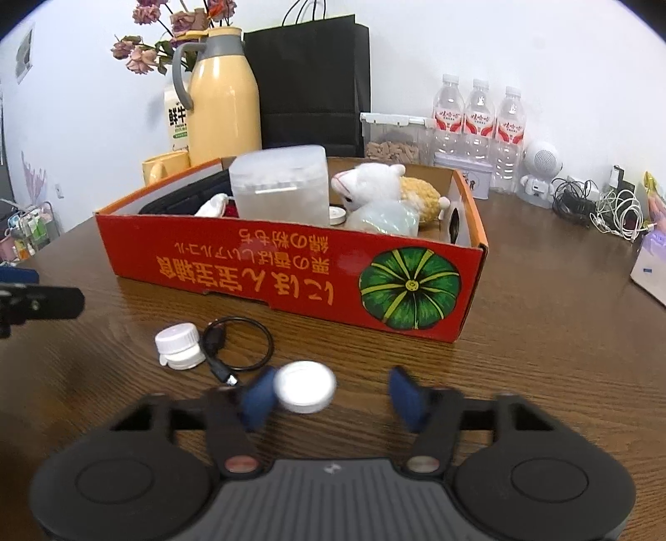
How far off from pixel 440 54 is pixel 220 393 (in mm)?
675

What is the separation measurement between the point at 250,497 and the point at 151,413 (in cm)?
4.8

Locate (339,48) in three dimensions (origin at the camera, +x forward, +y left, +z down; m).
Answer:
(0.411, -0.011, -0.443)

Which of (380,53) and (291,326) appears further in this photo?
(380,53)

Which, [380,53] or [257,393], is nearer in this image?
[257,393]

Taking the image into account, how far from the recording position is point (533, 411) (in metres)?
0.073

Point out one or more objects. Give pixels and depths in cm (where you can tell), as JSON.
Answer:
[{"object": "clear plastic tub", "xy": [281, 187]}, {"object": "white round lid", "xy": [306, 386], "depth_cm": 14.7}, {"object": "plush toy", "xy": [375, 187], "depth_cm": 24.2}, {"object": "red cardboard box", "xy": [291, 271], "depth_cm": 19.1}, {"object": "small white bottle", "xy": [179, 346], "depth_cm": 17.1}]

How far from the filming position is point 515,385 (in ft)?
0.529

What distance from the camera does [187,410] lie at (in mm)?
79

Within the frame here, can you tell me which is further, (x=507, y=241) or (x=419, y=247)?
(x=507, y=241)

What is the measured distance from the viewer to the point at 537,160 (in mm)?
447

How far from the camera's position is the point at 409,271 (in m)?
0.168

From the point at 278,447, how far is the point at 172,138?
2.174 ft

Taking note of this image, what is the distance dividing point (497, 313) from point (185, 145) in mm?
661

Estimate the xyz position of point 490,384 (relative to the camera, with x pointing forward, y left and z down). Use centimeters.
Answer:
(16.3, -9.4, 5.0)

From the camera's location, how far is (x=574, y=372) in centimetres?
16.3

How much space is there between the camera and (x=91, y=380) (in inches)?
6.23

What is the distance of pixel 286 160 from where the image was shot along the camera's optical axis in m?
0.184
